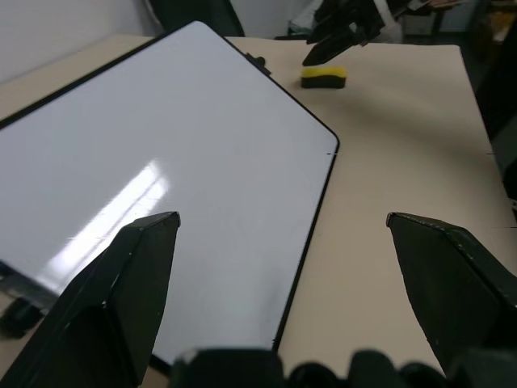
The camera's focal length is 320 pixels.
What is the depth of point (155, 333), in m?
0.079
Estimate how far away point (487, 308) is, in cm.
6.1
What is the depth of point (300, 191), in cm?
27.8
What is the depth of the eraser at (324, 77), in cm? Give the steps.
True size ≈ 6.5 cm
Endpoints: (300, 77), (346, 77)
Size in pixels = 346 − 300 = 46 px
Distance = focal length × true size ÷ size in pixels = 320 × 6.5 ÷ 46 = 45.2 cm
